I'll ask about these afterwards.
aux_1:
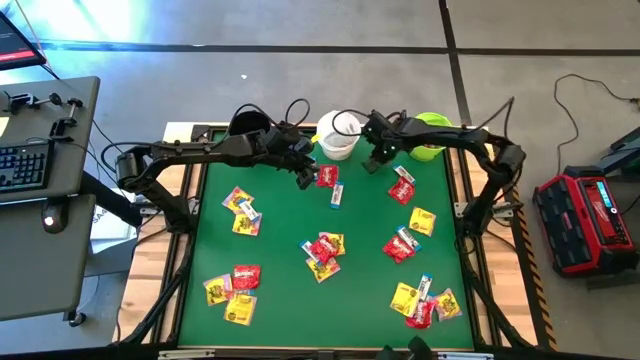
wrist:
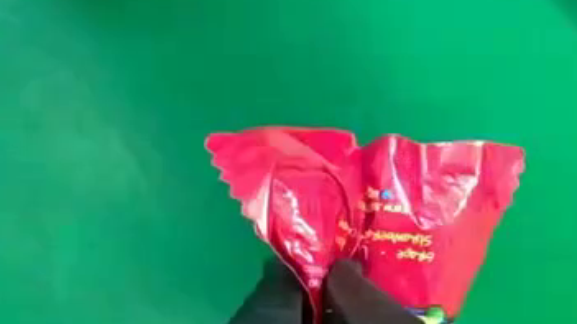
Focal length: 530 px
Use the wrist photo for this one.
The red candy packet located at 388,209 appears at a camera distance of 11 centimeters.
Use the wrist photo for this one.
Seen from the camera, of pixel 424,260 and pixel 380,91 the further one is pixel 380,91.
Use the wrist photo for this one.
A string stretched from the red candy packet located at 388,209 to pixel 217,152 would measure 4 centimeters.
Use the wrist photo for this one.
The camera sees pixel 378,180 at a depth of 11 centimeters.
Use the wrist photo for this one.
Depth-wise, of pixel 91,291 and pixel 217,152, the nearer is pixel 217,152.
